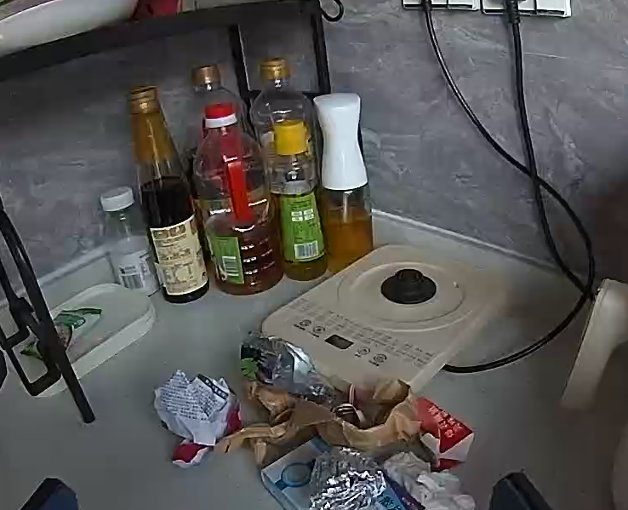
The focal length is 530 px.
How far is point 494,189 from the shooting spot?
52.6 centimetres

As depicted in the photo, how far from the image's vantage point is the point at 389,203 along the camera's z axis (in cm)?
64.0

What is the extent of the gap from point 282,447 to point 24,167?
0.433 metres

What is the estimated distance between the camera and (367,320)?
49.4cm

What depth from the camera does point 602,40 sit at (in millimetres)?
379

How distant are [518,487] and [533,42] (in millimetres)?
445

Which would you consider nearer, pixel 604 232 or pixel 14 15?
pixel 14 15

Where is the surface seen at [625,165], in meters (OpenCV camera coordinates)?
(0.282, -0.090, 0.410)

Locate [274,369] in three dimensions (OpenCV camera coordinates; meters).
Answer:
(-0.029, 0.085, 0.382)

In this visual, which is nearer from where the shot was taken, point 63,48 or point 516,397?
point 63,48

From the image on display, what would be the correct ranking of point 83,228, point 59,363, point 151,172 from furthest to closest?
point 83,228 > point 151,172 > point 59,363

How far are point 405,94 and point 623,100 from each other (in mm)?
240

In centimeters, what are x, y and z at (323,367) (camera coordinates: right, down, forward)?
(0.9, 9.6, 44.1)

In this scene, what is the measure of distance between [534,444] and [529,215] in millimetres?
238

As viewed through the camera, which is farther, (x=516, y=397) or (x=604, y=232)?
(x=604, y=232)

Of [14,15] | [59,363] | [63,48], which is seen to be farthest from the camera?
[59,363]

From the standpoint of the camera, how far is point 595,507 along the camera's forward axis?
303 millimetres

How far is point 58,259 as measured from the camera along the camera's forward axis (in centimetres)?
60.1

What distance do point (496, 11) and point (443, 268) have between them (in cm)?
28.0

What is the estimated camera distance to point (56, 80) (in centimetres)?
53.6

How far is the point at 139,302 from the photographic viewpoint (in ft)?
1.906

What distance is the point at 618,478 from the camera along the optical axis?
292mm

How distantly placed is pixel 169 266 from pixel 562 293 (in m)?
0.430
